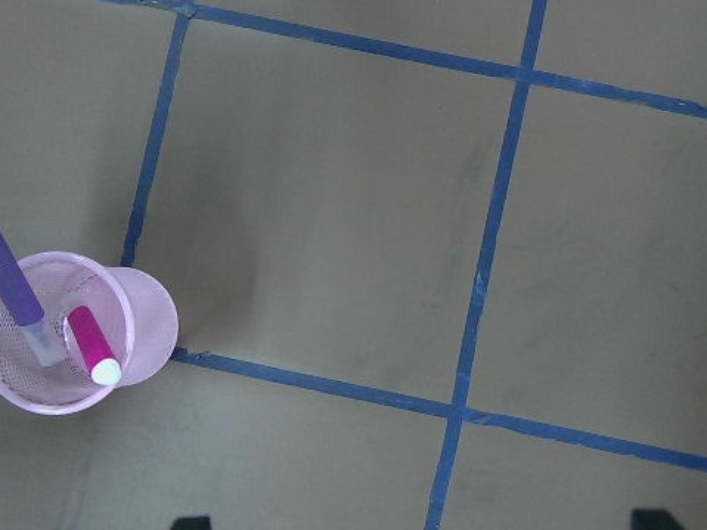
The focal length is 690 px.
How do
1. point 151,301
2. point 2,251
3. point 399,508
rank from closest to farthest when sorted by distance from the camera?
point 2,251
point 151,301
point 399,508

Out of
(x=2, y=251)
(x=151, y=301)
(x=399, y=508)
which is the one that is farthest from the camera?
(x=399, y=508)

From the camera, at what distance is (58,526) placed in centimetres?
47.6

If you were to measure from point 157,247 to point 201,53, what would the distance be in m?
0.140

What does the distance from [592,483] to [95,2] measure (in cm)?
48.5

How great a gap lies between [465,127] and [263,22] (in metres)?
0.161

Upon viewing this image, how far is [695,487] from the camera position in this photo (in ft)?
1.515

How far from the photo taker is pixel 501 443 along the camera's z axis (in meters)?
0.468

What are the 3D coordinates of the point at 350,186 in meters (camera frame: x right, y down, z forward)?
(-0.002, -0.055, 0.482)

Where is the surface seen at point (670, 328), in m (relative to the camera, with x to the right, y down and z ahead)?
(0.219, 0.044, 0.468)

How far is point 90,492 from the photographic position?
477mm

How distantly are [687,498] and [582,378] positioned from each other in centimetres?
10.8

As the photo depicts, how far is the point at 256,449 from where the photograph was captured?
47.4cm

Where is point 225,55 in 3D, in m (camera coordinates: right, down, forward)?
(-0.090, -0.148, 0.490)

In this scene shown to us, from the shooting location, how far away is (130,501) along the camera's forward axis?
0.475 m

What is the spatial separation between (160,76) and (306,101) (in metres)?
0.105

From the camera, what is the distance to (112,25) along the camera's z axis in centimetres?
49.4

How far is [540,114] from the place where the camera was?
18.88 inches

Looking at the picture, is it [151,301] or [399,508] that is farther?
[399,508]

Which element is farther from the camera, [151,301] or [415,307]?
[415,307]

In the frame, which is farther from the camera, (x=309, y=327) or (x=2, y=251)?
(x=309, y=327)

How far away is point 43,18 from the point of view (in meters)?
0.496

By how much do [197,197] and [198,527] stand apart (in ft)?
1.214
